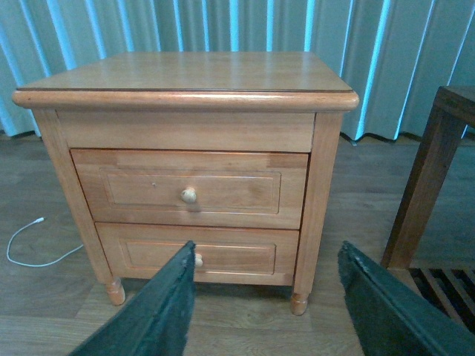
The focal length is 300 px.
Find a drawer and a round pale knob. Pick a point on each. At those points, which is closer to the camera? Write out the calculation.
Drawer: at (249, 256), depth ~ 55.5 cm
Round pale knob: at (188, 194), depth ~ 46.6 cm
Comparison: 46.6 < 55.5
Closer: round pale knob
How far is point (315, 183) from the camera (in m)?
0.457
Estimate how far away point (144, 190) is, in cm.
49.0
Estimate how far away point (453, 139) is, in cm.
50.0
